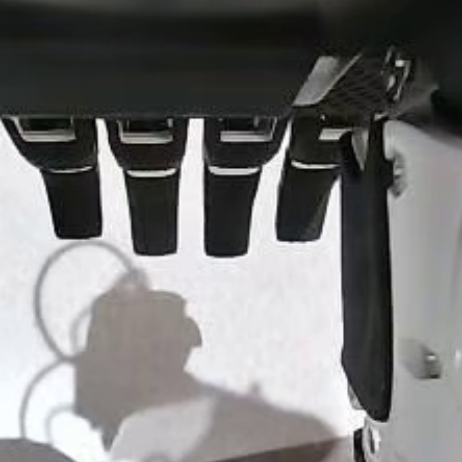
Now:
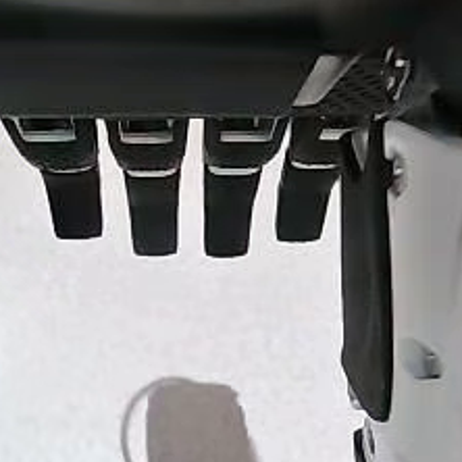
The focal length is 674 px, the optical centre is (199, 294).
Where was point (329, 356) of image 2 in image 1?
[298, 268]
